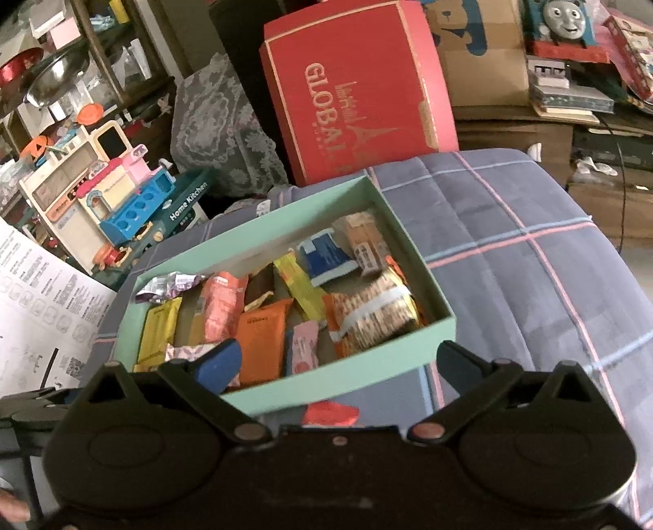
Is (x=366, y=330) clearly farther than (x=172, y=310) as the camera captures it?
No

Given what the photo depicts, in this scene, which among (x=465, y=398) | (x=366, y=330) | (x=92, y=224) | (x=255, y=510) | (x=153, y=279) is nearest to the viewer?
(x=255, y=510)

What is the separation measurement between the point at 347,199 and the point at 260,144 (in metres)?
0.62

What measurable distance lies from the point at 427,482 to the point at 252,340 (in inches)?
10.83

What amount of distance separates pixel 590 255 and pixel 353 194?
0.31 m

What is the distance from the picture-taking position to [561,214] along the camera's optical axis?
0.31m

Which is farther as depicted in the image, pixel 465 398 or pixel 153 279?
pixel 153 279

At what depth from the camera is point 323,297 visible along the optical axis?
0.29 meters

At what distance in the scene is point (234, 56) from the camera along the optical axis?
0.64 metres

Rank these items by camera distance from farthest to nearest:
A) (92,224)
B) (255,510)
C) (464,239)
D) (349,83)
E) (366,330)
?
(92,224) → (349,83) → (464,239) → (366,330) → (255,510)

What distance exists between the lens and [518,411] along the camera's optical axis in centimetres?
5.5

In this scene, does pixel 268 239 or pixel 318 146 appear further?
pixel 318 146

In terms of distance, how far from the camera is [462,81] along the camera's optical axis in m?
0.51

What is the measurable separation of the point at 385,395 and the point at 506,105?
2.078 ft

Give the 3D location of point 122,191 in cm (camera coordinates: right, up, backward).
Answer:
(-70.1, 25.3, -78.2)

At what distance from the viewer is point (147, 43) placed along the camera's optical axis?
0.85 meters

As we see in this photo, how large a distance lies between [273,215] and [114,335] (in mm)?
367

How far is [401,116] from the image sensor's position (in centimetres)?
50.2

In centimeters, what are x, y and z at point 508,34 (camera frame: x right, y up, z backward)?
(34.0, 46.8, -39.5)

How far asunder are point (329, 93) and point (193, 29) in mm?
958

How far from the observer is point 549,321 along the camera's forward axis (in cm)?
23.0

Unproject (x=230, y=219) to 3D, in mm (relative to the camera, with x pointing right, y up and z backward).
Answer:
(-198, 92, -531)

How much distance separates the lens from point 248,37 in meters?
0.58
